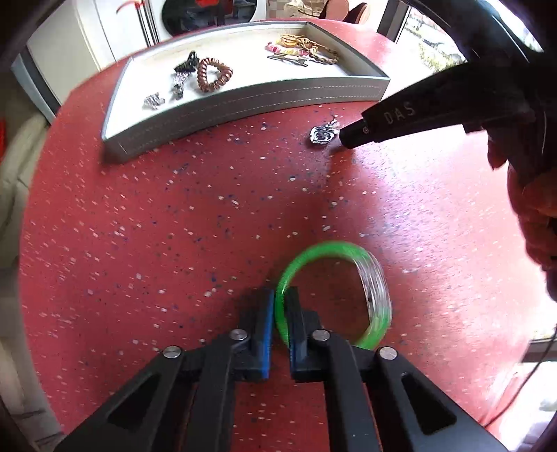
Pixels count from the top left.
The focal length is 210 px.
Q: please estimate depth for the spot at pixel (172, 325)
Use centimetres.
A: 11.5
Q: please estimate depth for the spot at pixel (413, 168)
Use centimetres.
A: 16.4
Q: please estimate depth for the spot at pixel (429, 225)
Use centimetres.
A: 14.8
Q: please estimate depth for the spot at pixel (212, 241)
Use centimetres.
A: 13.2
